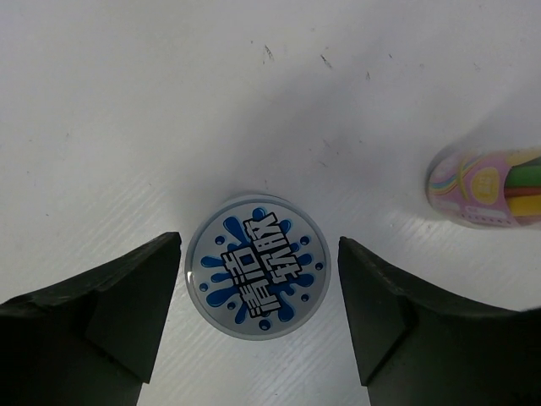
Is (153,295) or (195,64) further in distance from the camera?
(195,64)

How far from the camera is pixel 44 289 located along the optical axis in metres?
0.09

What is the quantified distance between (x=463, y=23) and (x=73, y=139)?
0.26 meters

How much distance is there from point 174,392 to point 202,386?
18 millimetres

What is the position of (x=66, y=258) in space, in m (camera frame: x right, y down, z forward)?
(-0.127, 0.033, 0.205)

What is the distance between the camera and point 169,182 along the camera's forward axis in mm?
208

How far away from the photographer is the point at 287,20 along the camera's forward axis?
0.683 ft

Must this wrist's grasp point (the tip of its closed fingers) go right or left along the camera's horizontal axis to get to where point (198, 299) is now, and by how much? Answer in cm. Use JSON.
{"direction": "left", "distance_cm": 2.5}

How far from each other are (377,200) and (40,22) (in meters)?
0.23

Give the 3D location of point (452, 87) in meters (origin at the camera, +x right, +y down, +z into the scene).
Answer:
(0.121, -0.079, 0.219)

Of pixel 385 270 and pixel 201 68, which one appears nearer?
pixel 385 270

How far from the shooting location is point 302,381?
0.726 feet

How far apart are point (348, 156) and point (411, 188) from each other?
0.157ft

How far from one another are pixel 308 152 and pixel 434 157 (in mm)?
85

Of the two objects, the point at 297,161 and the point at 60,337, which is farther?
the point at 297,161

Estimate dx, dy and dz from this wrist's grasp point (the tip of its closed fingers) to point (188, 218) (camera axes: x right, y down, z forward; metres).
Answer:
(-0.046, -0.009, 0.060)

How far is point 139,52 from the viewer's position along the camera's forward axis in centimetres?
20.2

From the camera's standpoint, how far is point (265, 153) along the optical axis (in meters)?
0.21

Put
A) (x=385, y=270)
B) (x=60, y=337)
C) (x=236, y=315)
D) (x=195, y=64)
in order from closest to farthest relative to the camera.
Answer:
(x=60, y=337)
(x=385, y=270)
(x=236, y=315)
(x=195, y=64)

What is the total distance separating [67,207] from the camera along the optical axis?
203 mm

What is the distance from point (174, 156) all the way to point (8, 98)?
0.10 metres

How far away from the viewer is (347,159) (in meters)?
0.22

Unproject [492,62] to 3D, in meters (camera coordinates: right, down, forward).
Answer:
(0.149, -0.097, 0.220)

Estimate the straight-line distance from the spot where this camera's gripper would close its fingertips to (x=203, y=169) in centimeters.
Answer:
8.0

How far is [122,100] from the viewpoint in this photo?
20.3cm

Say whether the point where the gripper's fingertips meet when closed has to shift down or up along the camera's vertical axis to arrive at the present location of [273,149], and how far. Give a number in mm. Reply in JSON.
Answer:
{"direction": "up", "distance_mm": 53}

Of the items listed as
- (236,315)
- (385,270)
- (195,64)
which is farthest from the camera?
(195,64)
